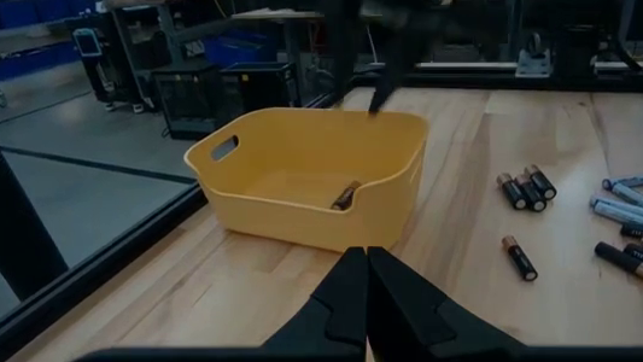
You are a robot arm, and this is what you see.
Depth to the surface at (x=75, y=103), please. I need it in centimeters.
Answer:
404.4 cm
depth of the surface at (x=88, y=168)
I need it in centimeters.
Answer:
249.4 cm
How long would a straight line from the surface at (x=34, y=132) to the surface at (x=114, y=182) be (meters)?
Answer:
1.690 m
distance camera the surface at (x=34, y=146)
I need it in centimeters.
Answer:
300.3 cm
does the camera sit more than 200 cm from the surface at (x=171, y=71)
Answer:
Yes
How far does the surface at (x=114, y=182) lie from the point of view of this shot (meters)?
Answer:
2.248 m
